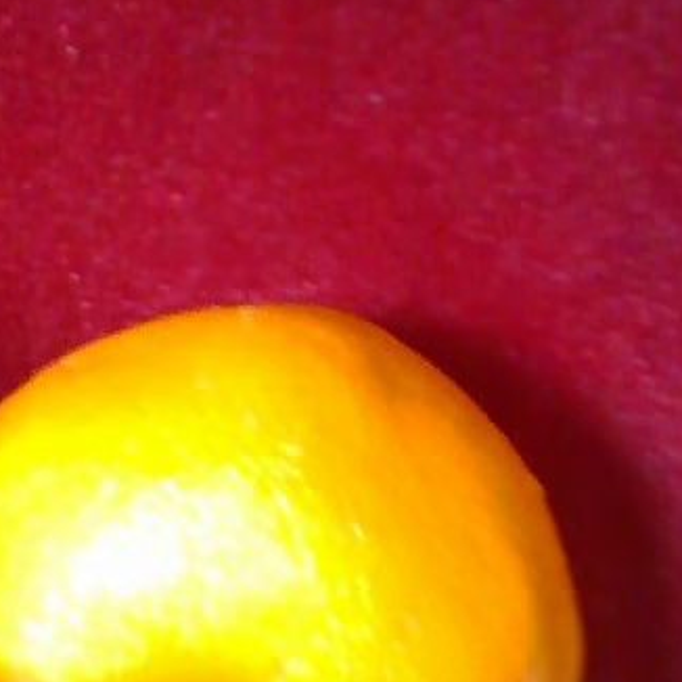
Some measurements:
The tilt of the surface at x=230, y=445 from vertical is 54°.
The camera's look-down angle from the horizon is 83°.
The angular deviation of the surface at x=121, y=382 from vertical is 31°.
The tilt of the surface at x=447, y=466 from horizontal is 60°.
